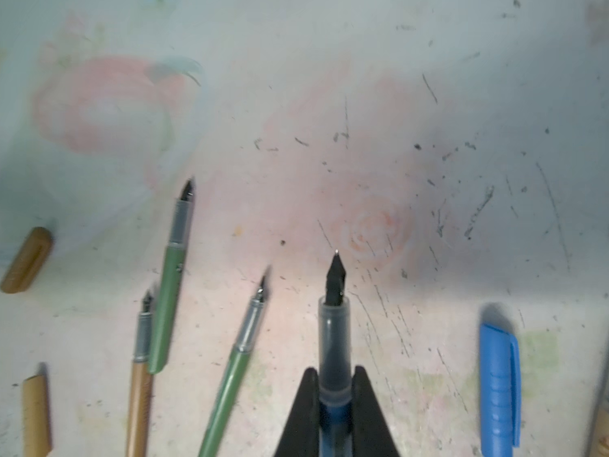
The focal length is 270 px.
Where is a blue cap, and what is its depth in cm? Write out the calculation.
Position in the image: (499, 352)
Opposite edges: (480, 390), (520, 390)
Size in the image = 520 − 480 = 40 px
Actual size ≈ 1.8 cm
Depth = focal length × actual size / size in the image = 270 × 1.8 / 40 = 12.2 cm
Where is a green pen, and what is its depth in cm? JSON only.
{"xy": [183, 210], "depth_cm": 18.5}
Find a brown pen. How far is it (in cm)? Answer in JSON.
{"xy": [139, 374], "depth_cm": 18.2}
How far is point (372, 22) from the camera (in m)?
0.16
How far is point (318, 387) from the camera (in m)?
0.08
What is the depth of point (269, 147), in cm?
17.5
